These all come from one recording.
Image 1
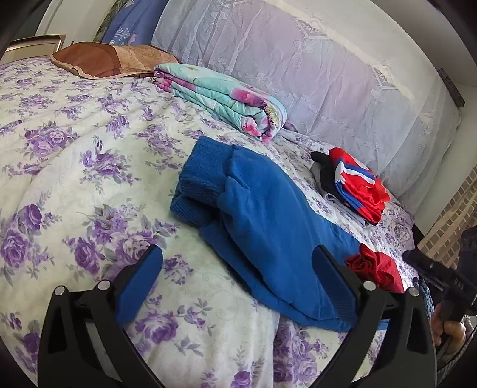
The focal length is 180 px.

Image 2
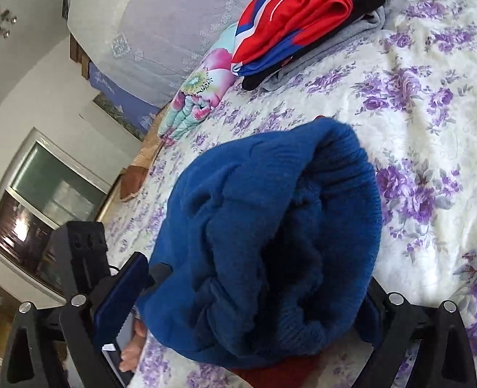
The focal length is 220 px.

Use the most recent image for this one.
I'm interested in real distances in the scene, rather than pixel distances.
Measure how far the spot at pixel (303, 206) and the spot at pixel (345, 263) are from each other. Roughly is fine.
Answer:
Around 1 inch, point to point.
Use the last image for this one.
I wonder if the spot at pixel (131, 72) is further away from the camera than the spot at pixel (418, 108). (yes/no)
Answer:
Yes.
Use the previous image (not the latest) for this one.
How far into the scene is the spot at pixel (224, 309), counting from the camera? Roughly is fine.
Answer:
4 inches, roughly.
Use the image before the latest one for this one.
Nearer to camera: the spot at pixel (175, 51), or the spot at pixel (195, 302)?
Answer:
Looks like the spot at pixel (195, 302).
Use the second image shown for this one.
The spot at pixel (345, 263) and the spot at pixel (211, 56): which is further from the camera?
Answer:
The spot at pixel (211, 56) is deeper.
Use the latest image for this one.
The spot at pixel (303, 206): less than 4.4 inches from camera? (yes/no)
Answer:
Yes.
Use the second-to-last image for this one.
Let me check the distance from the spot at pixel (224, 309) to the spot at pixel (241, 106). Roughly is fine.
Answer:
About 19 inches, straight-line.
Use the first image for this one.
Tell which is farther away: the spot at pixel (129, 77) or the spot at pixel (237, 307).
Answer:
The spot at pixel (129, 77) is farther.
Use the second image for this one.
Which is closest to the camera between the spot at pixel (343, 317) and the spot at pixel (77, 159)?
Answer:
The spot at pixel (343, 317) is closest.
